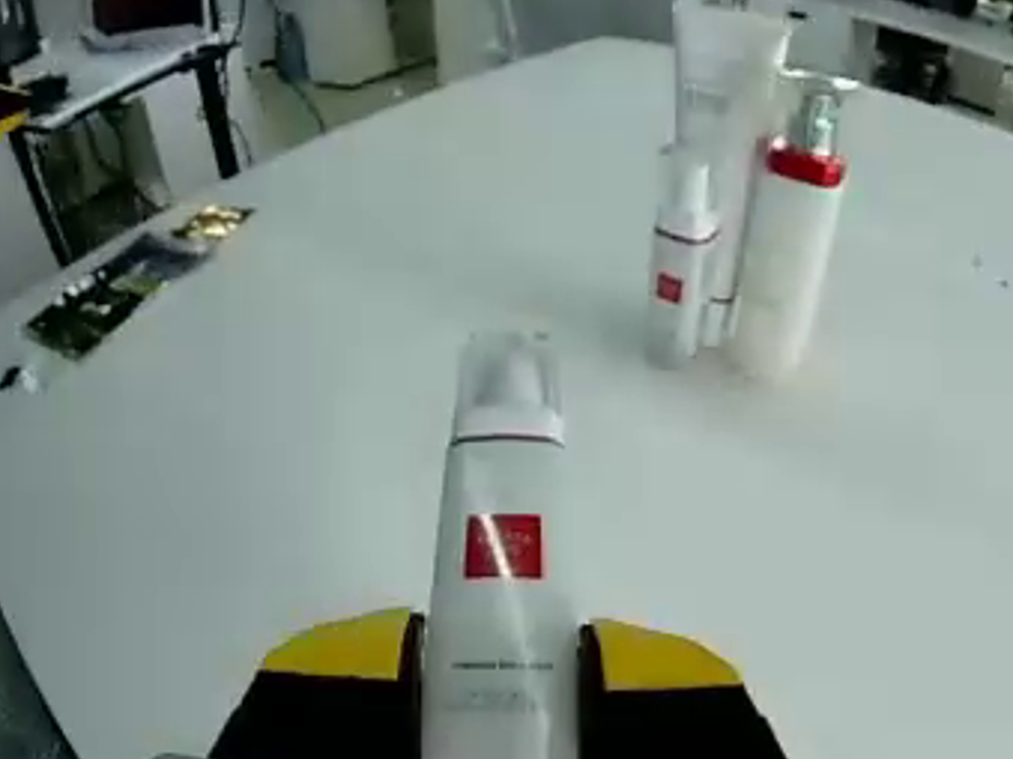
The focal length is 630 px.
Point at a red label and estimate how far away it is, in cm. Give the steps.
Location: (500, 539)
Endpoints: (467, 546), (542, 546)
Apparent size = 542 - 467 = 75 px
Actual size: about 1.4 cm
Depth = focal length * actual size / apparent size = 630 * 1.4 / 75 = 11.8 cm
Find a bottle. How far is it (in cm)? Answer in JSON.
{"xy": [799, 186], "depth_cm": 25.7}
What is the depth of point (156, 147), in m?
1.759
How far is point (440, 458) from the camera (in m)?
0.298
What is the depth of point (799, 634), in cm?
20.7
